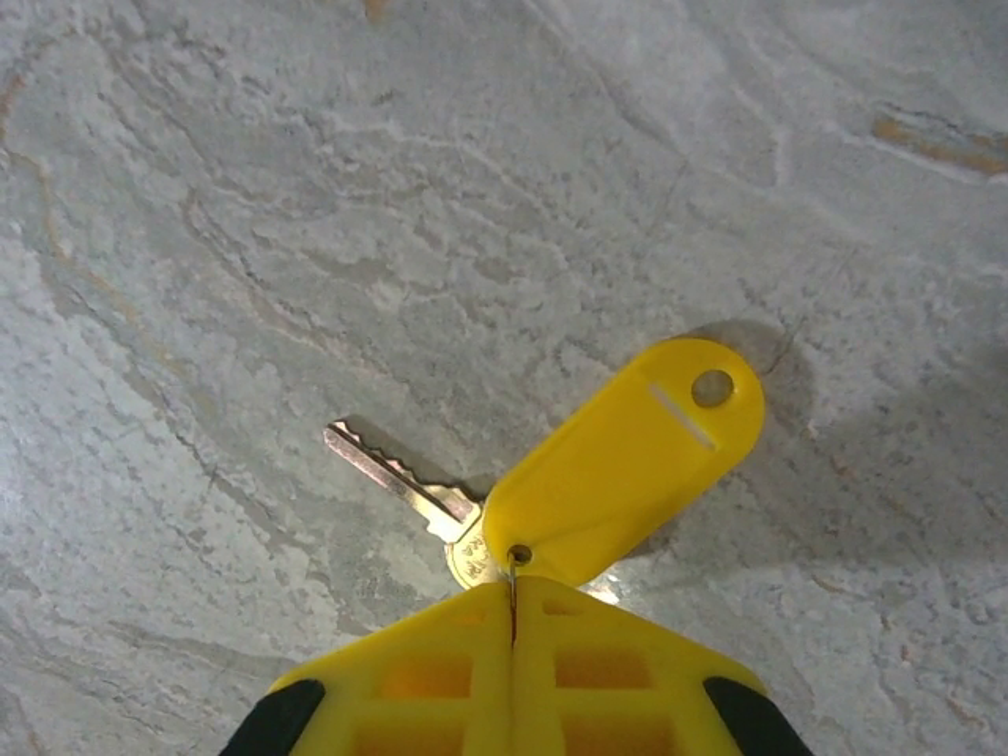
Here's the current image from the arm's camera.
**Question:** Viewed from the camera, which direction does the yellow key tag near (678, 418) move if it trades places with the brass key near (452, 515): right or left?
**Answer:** left

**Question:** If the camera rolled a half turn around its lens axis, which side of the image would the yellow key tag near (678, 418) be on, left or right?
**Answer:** left

